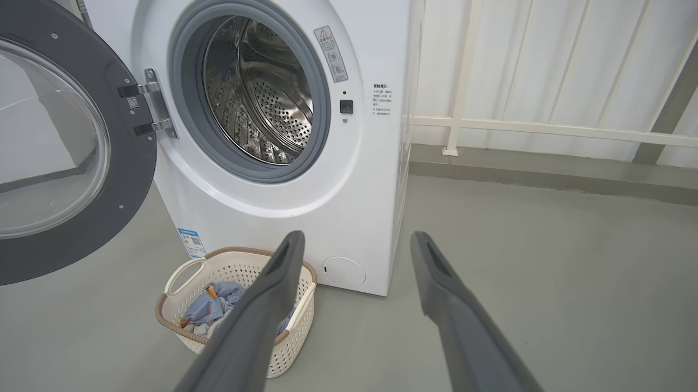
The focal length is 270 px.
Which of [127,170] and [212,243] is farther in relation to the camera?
[212,243]

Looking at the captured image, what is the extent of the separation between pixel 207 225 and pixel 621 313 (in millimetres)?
993

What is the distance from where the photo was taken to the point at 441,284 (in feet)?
0.260

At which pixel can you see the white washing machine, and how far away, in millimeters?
(360,217), 524 millimeters

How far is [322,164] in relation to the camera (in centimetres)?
50.6

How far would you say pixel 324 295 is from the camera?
2.153 feet

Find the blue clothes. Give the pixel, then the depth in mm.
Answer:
(210, 310), 532 mm

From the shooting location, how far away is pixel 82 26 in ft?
1.275

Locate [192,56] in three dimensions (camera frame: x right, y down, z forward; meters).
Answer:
(-0.285, -0.254, 0.486)

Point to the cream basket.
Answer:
[186,272]

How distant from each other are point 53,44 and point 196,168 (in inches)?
11.52

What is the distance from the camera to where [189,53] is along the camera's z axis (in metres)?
0.476

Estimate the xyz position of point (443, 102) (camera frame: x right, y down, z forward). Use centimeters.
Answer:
(41.4, -40.7, 117.3)

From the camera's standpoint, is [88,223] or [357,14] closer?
[357,14]

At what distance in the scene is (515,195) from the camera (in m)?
1.047

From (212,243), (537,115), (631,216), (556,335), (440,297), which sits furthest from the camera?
(537,115)

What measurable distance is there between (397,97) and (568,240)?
0.787 m

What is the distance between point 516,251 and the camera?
777 mm

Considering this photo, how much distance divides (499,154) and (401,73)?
1030mm

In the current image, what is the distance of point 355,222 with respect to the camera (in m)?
0.533
